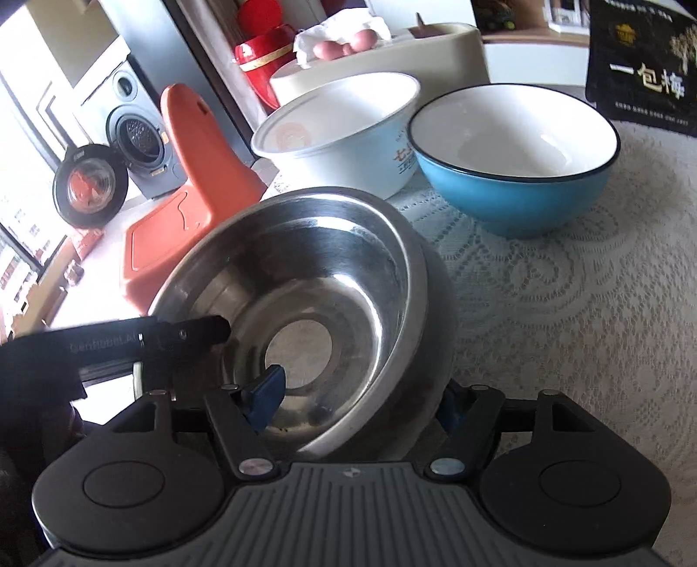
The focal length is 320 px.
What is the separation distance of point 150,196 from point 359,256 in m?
2.086

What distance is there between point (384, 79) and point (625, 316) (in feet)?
0.909

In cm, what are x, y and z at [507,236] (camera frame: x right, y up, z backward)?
(10.4, 3.9, -19.7)

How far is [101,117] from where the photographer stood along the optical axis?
1197 millimetres

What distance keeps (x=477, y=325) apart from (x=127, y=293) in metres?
0.638

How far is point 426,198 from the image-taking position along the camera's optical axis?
25.1 centimetres

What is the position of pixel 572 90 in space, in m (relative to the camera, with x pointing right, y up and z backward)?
(1.038, 0.960, -1.041)

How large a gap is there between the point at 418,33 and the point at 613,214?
30.0 cm

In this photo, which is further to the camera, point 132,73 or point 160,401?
point 132,73

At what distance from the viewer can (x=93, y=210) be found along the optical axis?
1.422 metres

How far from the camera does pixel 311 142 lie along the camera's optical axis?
301 mm

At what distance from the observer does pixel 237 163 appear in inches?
21.65

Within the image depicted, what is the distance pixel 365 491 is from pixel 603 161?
8.09 inches

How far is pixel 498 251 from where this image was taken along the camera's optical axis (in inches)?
7.88

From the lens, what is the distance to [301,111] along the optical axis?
28.6 cm

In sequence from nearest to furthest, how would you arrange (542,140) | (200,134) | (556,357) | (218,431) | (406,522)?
(406,522), (218,431), (556,357), (542,140), (200,134)

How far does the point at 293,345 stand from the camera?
6.93 inches

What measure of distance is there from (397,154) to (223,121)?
1363mm

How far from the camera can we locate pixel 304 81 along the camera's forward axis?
28.5 cm

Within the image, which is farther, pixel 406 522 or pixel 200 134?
pixel 200 134

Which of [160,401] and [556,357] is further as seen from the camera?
[556,357]

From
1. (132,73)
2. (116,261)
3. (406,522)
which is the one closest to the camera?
(406,522)

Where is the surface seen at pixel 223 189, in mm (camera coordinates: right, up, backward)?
(-235, 191, -538)
